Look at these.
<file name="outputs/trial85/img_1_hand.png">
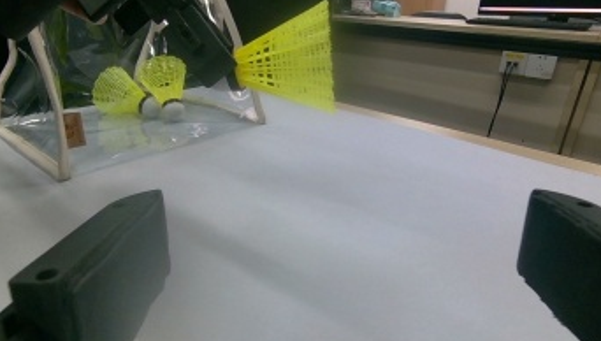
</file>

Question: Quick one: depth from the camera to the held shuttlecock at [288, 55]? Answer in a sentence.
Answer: The held shuttlecock at [288, 55] sits about 8.5 inches away.

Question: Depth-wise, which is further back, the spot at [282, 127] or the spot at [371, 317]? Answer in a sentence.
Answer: The spot at [282, 127] is farther.

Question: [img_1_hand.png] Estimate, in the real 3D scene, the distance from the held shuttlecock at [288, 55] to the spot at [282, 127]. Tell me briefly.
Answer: About 11.3 inches, straight-line.

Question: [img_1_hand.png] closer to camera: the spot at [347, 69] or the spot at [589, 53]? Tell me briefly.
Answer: The spot at [589, 53].

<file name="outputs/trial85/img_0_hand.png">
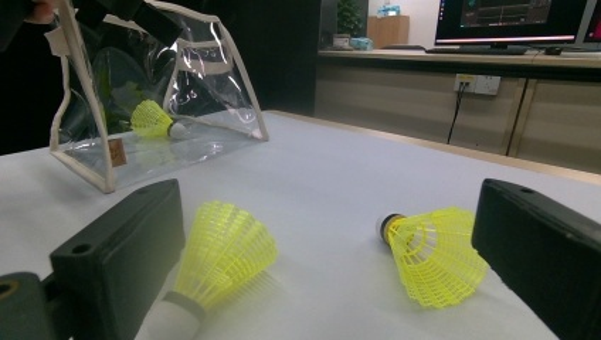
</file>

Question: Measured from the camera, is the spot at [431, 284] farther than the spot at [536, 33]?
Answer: No

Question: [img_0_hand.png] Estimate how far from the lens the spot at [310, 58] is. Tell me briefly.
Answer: Somewhere near 47.7 inches.

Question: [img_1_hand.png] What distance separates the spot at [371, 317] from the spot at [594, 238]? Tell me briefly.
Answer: 6.1 inches or so.

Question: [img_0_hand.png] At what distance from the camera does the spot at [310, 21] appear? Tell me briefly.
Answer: Around 45.5 inches.

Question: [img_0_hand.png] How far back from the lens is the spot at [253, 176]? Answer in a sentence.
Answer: It's roughly 15.1 inches from the lens.

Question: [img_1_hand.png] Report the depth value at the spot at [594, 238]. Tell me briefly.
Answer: Roughly 2.6 inches.

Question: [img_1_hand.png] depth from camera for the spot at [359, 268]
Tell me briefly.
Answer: Roughly 9.5 inches.

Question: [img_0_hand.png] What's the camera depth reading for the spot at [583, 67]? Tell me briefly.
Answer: 36.3 inches from the camera.

